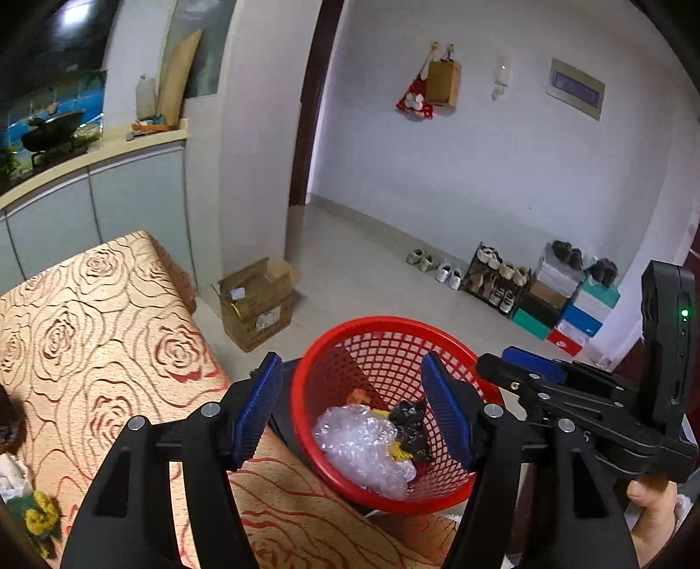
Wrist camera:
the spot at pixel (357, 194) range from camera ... 2.08 m
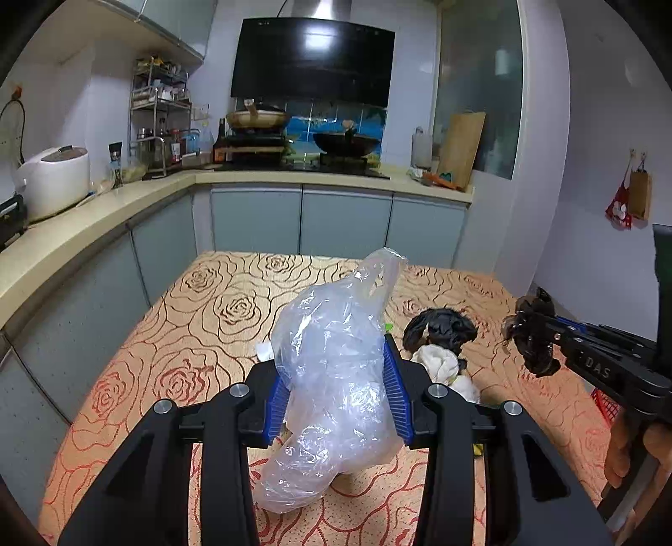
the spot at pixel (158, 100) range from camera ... 0.72 m
